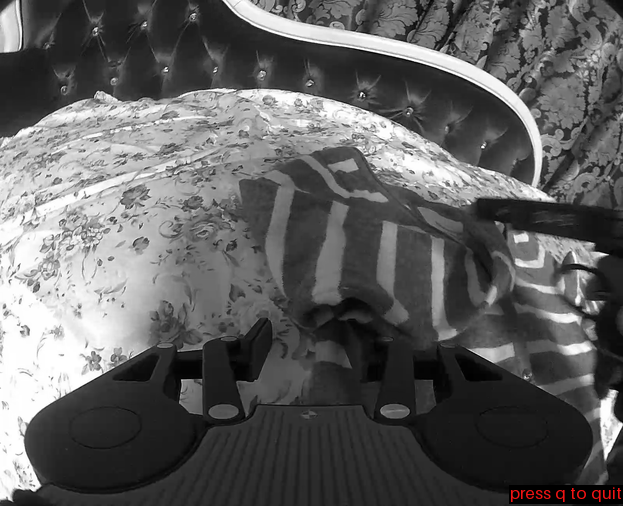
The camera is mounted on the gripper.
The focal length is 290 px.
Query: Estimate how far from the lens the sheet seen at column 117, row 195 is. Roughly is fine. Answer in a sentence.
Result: In this image, the depth of the sheet seen at column 117, row 195 is roughly 0.20 m.
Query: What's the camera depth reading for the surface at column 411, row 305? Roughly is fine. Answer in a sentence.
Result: The surface at column 411, row 305 appears at a camera distance of 0.17 m.
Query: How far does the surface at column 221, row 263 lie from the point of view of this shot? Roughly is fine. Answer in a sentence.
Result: The depth of the surface at column 221, row 263 is 0.18 m.
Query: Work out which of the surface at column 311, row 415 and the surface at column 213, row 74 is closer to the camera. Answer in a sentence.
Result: Measured from the camera, the closer of the surface at column 311, row 415 and the surface at column 213, row 74 is the surface at column 311, row 415.
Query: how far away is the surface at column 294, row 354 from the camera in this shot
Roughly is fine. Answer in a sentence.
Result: Seen from the camera, the surface at column 294, row 354 lies at a depth of 0.15 m.
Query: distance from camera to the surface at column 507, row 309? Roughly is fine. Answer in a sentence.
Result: The z-distance from the camera to the surface at column 507, row 309 is 0.20 m.
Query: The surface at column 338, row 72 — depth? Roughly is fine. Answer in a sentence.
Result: In this image, the depth of the surface at column 338, row 72 is roughly 0.46 m.
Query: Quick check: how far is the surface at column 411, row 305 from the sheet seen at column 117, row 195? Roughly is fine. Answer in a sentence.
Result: The straight-line distance between the surface at column 411, row 305 and the sheet seen at column 117, row 195 is 0.24 m.
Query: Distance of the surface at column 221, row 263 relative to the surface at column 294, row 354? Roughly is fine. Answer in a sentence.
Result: The distance separating the surface at column 294, row 354 and the surface at column 221, row 263 is roughly 0.07 m.
